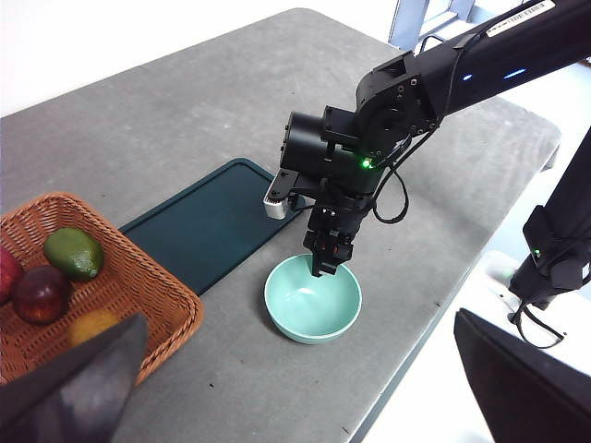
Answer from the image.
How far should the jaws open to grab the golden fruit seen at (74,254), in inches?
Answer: Close to 2.0 in.
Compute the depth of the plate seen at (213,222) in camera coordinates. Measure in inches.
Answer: It's about 25.3 in away.
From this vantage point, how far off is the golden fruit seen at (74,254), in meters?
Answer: 0.507 m, roughly.
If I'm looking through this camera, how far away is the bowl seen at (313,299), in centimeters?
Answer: 56.3 cm.
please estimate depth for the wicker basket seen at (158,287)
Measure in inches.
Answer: The camera is 19.8 in from the wicker basket seen at (158,287).
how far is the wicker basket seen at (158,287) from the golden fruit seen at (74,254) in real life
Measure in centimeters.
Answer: It comes to 10.9 cm.
